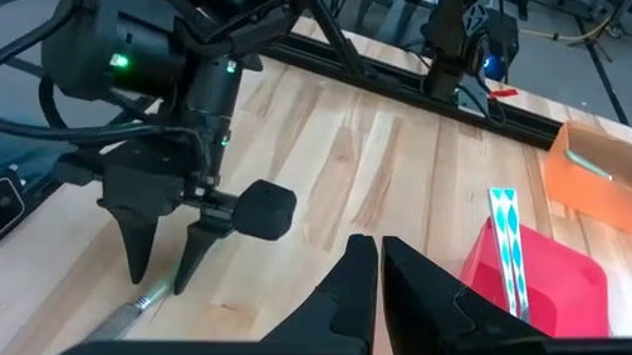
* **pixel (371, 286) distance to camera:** 3.0in
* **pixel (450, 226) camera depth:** 18.7in
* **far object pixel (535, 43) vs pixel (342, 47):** pixel (535, 43)
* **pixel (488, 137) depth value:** 24.7in
